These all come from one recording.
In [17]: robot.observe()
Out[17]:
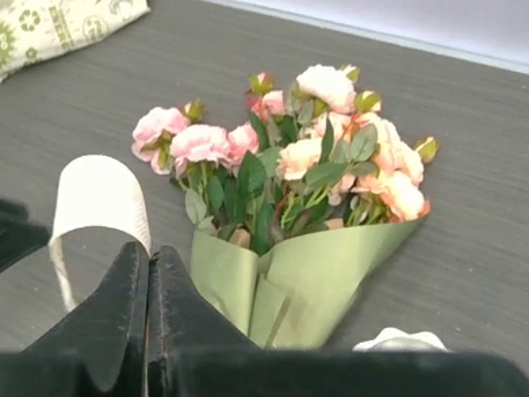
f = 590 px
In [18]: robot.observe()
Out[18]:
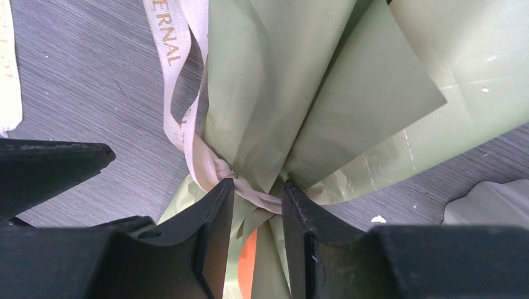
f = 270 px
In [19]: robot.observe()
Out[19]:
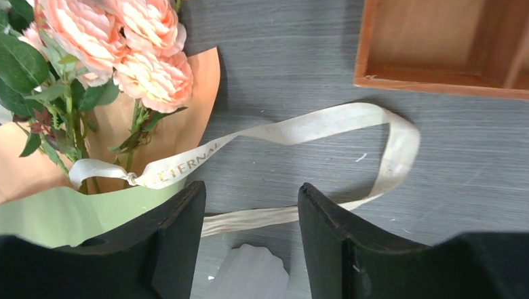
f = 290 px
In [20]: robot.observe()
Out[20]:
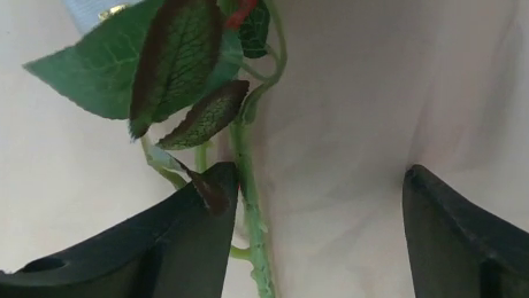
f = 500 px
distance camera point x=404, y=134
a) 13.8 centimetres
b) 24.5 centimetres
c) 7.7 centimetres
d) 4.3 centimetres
a)
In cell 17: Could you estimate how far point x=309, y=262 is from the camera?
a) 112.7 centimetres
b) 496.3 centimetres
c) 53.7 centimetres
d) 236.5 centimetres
c)
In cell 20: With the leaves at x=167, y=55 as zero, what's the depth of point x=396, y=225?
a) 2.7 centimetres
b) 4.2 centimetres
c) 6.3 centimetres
c)
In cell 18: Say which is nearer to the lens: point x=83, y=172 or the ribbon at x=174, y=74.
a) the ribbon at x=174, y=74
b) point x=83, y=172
b)
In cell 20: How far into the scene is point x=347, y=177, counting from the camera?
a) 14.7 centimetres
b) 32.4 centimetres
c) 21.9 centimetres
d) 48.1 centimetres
a)
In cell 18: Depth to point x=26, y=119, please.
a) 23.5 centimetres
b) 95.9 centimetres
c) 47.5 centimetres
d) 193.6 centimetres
a)
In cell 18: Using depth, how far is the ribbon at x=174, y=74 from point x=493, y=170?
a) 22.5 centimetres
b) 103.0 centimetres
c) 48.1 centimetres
a)
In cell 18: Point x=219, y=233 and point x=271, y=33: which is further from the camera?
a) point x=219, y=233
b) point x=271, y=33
b)
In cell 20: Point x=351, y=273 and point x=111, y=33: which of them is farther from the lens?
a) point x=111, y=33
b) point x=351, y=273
b)
